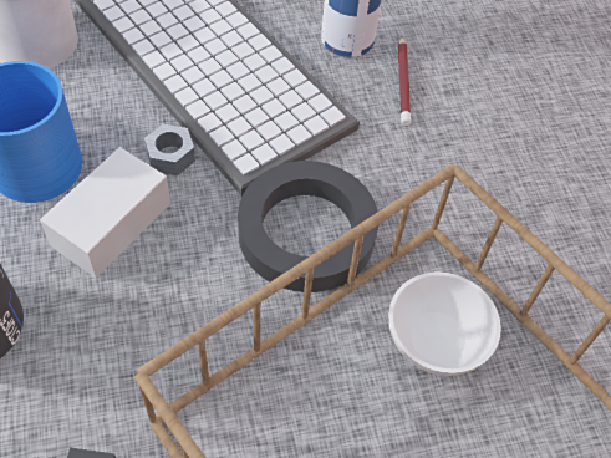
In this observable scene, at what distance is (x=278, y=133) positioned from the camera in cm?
70.5

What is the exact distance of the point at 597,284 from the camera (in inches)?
25.87

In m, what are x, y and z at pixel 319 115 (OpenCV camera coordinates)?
(0.012, -0.103, 0.723)

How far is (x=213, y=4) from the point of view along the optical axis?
2.599 ft

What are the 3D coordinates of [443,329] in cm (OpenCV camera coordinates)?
(10.7, 7.7, 62.3)

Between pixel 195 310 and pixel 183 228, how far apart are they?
3.07 inches

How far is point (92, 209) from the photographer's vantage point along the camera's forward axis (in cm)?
62.3

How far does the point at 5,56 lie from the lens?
0.742 metres

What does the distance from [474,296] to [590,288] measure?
0.313ft

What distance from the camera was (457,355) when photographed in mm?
611

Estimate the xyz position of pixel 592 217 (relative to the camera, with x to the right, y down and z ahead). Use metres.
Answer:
(0.246, -0.010, 0.694)

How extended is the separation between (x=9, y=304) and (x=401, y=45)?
0.442 metres

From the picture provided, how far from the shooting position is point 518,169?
718mm

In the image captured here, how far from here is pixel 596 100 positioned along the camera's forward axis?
77.0cm

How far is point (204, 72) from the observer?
0.743m
